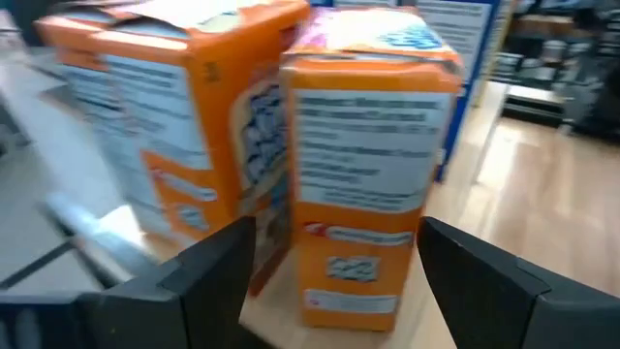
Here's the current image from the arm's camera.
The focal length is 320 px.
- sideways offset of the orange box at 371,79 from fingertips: right: 4 millimeters
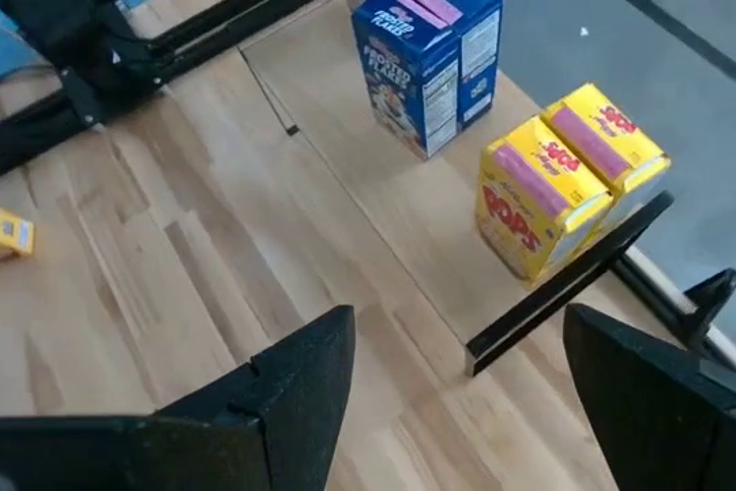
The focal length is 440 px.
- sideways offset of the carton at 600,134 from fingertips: right: 94 millimeters
